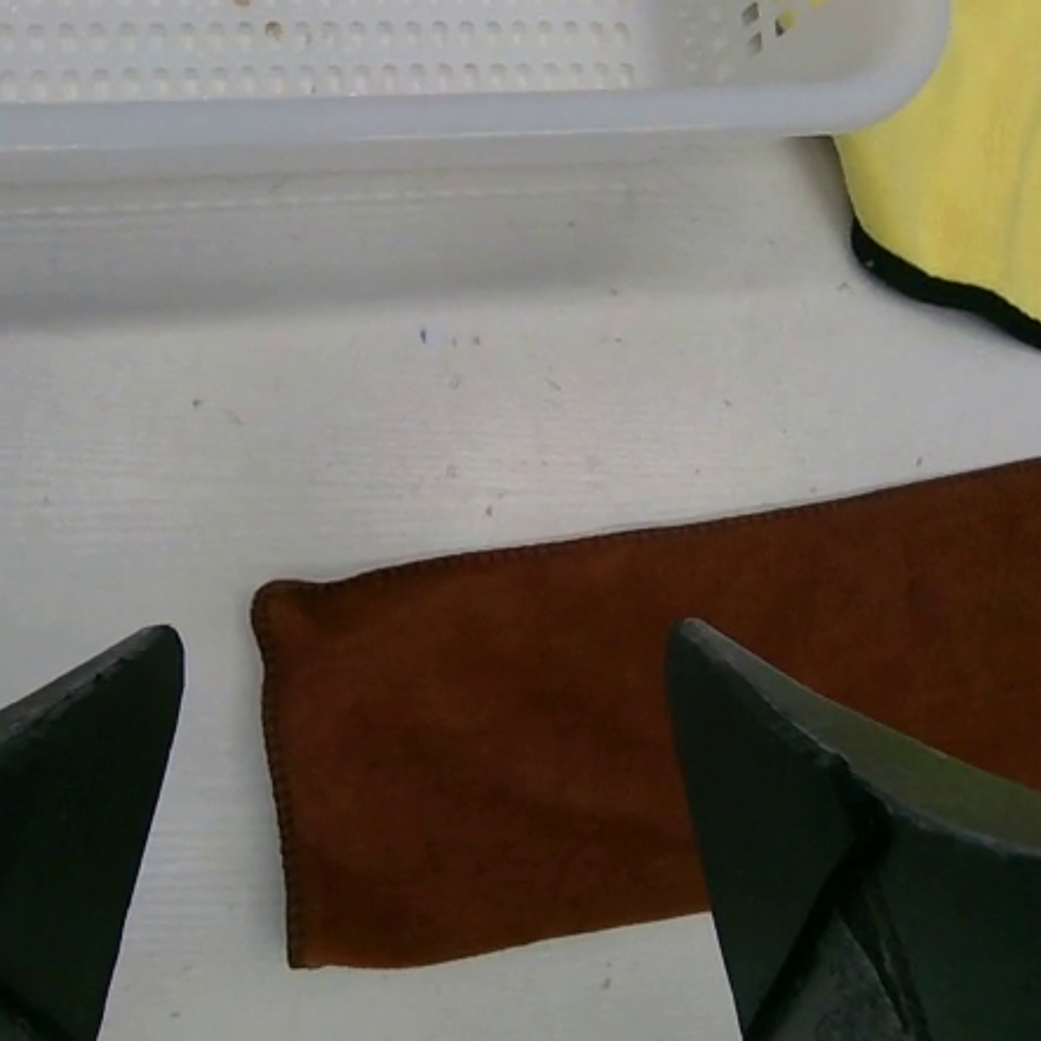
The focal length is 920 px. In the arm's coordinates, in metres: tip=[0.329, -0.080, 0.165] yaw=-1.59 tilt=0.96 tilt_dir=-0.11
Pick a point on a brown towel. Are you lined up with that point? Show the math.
Brown towel: pixel (478, 783)
Spot straight below the gripper: (380, 613)
Error right in the picture ≈ 0.032 m
Error up in the picture ≈ -0.053 m
Picture right, in the arm's axes = (cos(yaw), sin(yaw)) = (cos(-1.59), sin(-1.59)) = (-0.019, -1.000)
Picture up, in the arm's axes = (-sin(yaw), cos(yaw)) = (1.000, -0.019)
Move = error right · picture right + error up · picture up = 0.032 · (-0.019, -1.000) + (-0.053) · (1.000, -0.019) = (-0.054, -0.031) m
Target = tip + move = (0.329, -0.080) + (-0.054, -0.031) = (0.275, -0.111) m
Length of the move = √((-0.054)² + (-0.031)²) = 0.062 m
Lined up (within 0.02 m)? 0.062 ≥ 0.02, so no
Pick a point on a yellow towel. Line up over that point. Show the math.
Yellow towel: pixel (1037, 196)
Spot straight below the gripper: (380, 613)
Error right in the picture ≈ 0.251 m
Error up in the picture ≈ 0.160 m
Picture right, in the arm's axes = (cos(yaw), sin(yaw)) = (cos(-1.59), sin(-1.59)) = (-0.019, -1.000)
Picture up, in the arm's axes = (-sin(yaw), cos(yaw)) = (1.000, -0.019)
Move = error right · picture right + error up · picture up = 0.251 · (-0.019, -1.000) + 0.160 · (1.000, -0.019) = (0.155, -0.254) m
Target = tip + move = (0.329, -0.080) + (0.155, -0.254) = (0.484, -0.334) m
Length of the move = √(0.155² + (-0.254)²) = 0.298 m
Lined up before moving (within 0.02 m)? 0.298 ≥ 0.02, so no
